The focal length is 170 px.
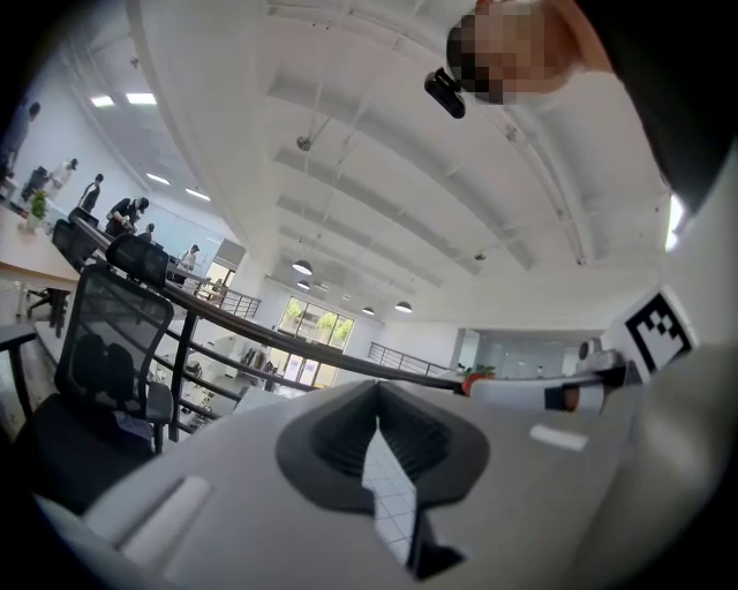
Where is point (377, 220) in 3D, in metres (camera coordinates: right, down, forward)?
(0.119, -1.744, 3.867)

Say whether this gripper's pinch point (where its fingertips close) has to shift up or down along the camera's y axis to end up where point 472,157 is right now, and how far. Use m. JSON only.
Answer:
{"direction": "up", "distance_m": 1.880}

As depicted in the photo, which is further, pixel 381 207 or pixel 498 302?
pixel 498 302

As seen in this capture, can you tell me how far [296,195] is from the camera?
3722 mm

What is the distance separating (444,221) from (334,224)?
2.80m

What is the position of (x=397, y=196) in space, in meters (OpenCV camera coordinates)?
(0.470, -1.883, 3.030)

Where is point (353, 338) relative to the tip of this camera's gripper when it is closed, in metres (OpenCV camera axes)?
(-0.764, 1.659, 6.627)

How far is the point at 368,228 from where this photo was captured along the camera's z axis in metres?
4.29

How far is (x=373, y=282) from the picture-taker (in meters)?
6.71

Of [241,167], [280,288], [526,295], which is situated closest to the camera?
[241,167]

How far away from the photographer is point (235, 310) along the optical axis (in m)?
4.39

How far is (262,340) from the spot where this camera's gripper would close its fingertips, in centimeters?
86.8

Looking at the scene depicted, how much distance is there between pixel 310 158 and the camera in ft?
8.64

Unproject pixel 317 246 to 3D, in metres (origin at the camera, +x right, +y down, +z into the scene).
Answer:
(-1.785, -1.605, 5.402)

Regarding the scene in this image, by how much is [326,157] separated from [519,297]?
16.946ft

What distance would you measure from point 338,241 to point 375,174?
103.03 inches

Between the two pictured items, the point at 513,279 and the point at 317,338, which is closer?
the point at 513,279

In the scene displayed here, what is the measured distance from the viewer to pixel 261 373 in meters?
0.77

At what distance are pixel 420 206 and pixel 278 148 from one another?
292.4 cm

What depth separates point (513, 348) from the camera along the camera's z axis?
4416 millimetres

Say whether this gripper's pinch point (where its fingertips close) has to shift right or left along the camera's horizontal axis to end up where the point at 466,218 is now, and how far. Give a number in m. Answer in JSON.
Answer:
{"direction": "right", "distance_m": 1.748}

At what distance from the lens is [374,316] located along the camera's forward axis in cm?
711.7

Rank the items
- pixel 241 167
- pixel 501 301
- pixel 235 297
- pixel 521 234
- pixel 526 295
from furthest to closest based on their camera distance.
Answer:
pixel 235 297 > pixel 501 301 > pixel 526 295 > pixel 521 234 > pixel 241 167

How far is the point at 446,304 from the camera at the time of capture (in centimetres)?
520.2

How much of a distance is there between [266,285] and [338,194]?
4.54 metres

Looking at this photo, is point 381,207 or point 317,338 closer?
point 381,207

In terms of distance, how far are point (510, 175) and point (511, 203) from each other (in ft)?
1.76
